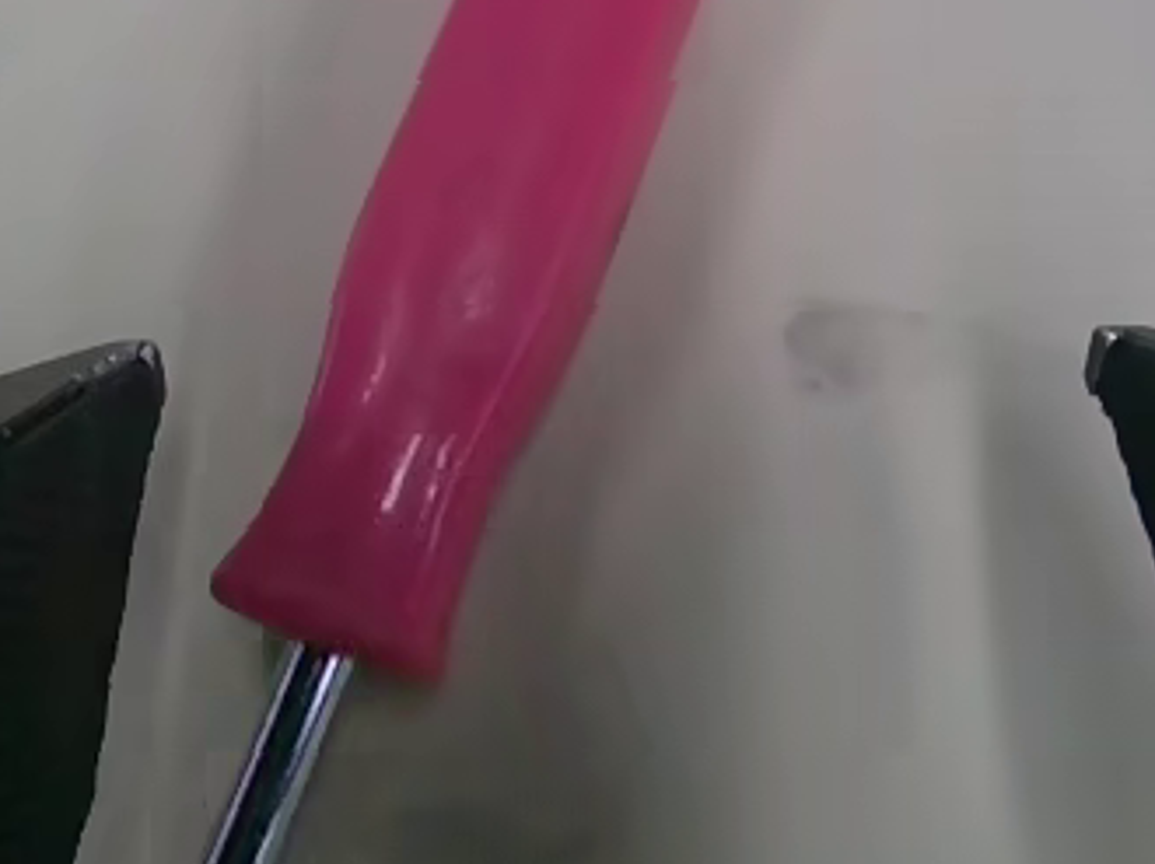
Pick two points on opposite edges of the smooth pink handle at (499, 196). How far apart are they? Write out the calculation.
Actual size: about 2.0 cm
Endpoints: (391, 151), (614, 244)
Size in pixels = sqrt((614 - 391)^2 + (244 - 151)^2) = 242 px
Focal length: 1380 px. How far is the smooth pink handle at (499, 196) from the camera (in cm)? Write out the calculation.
Depth = focal length * actual size / size in pixels = 1380 * 2.0 / 242 = 11.4 cm
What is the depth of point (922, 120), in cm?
13.6
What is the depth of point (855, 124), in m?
0.136
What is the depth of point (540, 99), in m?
0.117
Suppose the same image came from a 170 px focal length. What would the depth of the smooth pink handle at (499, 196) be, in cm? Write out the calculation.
Depth = focal length * actual size / size in pixels = 170 * 2.0 / 242 = 1.4 cm
